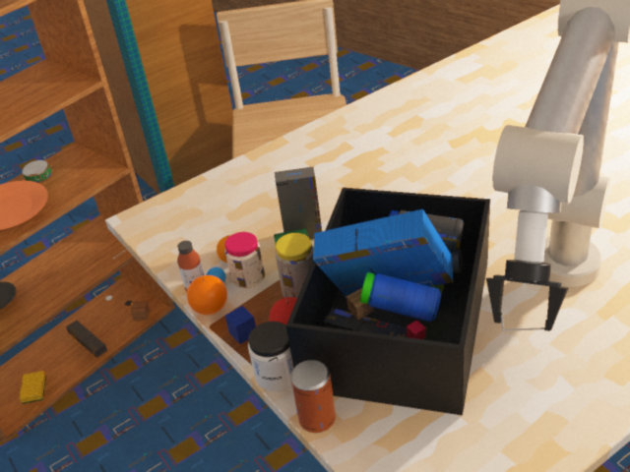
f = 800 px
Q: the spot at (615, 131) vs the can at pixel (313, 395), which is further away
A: spot at (615, 131)
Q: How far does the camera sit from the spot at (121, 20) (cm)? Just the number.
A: 273
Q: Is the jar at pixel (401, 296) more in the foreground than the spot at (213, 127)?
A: yes
